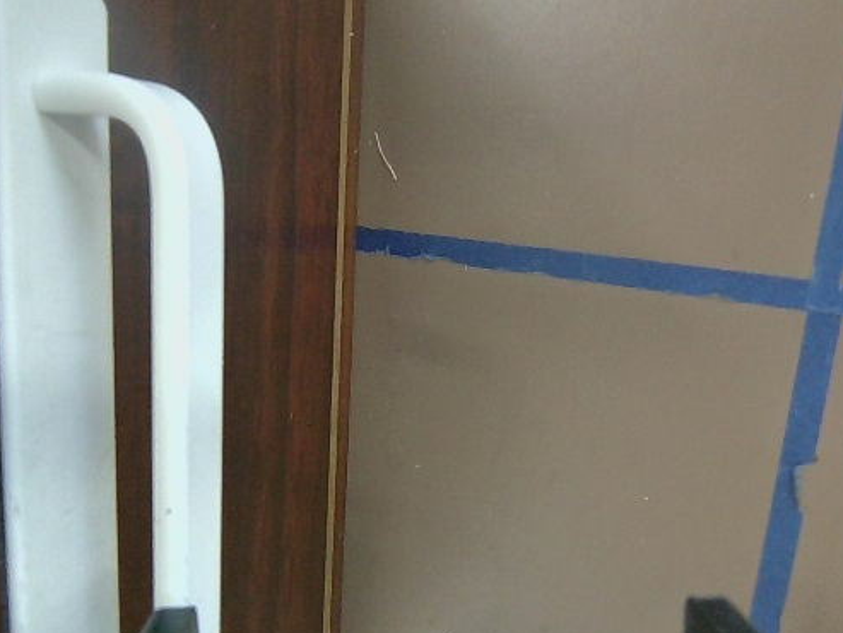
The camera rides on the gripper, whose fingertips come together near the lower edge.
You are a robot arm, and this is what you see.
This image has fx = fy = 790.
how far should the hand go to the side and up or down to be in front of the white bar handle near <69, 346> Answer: 73mm left; 56mm up
